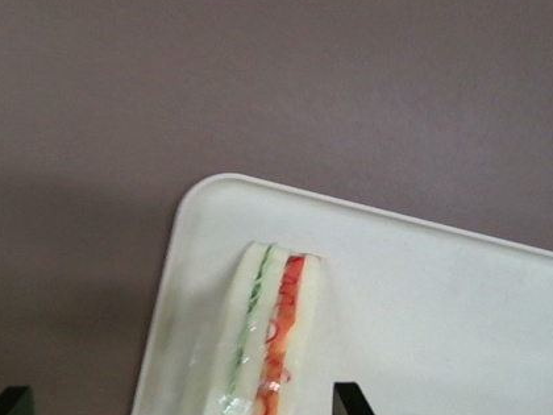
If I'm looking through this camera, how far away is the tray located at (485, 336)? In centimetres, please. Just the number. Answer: 34.7
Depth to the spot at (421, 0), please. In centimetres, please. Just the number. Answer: 32.9
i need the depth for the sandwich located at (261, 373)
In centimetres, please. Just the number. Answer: 26.9
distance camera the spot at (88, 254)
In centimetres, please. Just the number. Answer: 32.9
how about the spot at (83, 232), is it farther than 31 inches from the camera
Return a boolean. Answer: false
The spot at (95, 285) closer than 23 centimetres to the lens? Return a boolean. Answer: false
